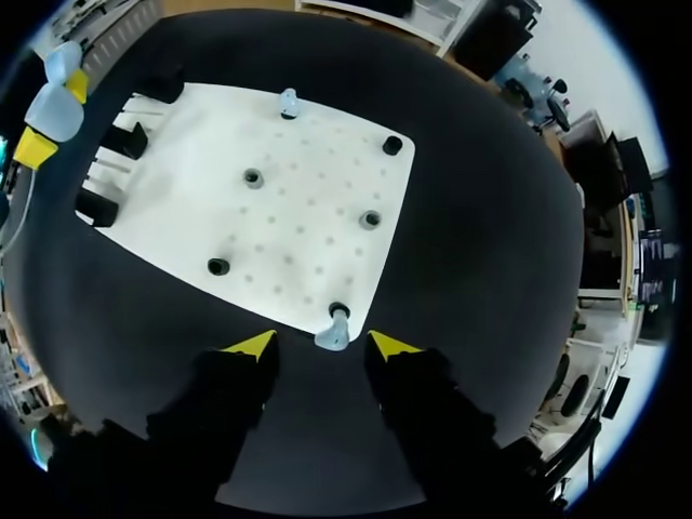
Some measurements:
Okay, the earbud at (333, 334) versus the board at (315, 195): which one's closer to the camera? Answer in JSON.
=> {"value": "earbud"}
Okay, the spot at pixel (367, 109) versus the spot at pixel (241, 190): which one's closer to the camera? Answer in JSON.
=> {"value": "spot at pixel (241, 190)"}
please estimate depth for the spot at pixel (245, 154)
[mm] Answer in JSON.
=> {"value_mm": 144}
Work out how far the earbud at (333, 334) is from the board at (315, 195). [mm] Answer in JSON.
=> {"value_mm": 89}
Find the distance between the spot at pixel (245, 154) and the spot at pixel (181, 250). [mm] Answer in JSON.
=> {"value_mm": 82}
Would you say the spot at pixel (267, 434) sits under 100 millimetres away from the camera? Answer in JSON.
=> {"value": false}
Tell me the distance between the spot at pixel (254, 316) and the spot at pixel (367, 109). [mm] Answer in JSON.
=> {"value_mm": 184}
